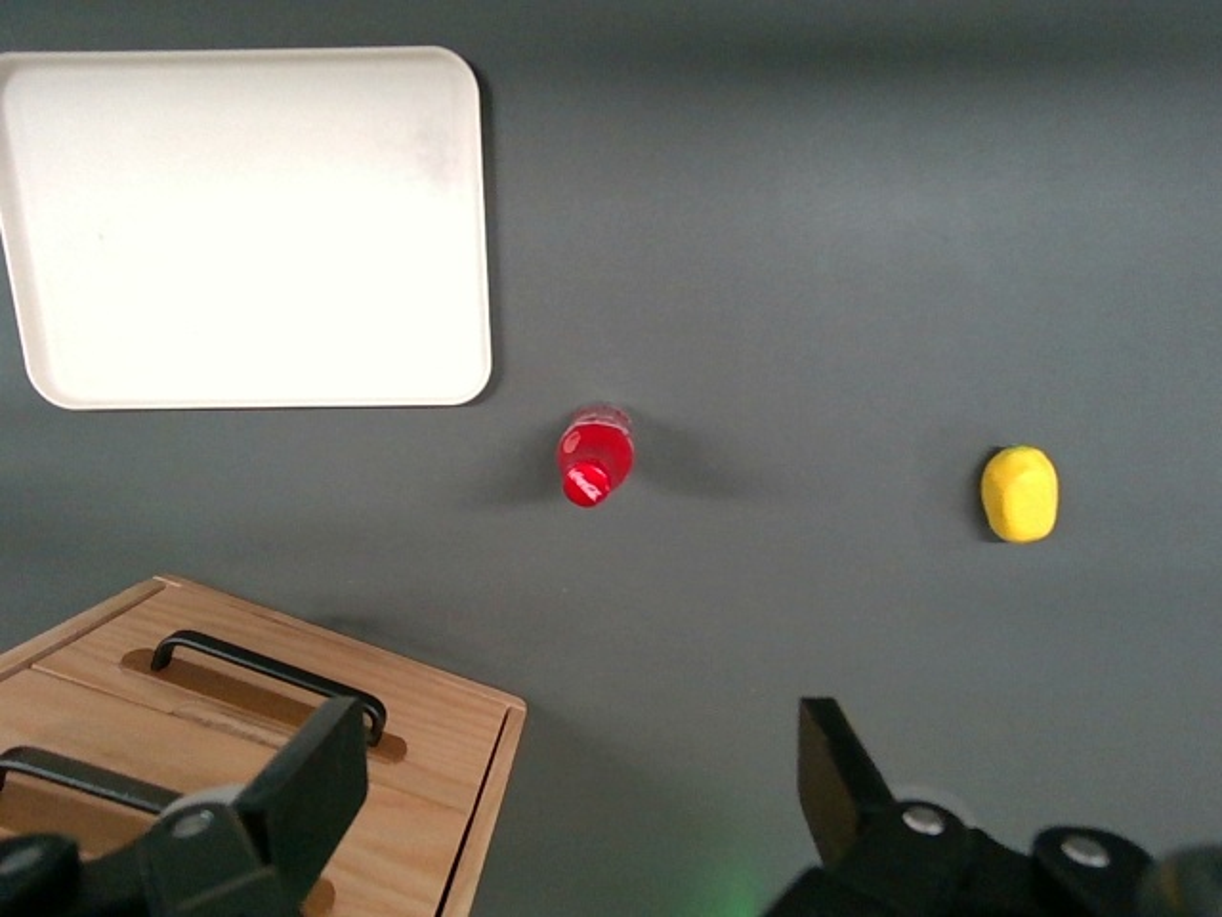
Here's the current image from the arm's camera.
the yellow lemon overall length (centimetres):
7.6
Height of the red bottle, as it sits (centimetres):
18.6
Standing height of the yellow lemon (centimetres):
4.1
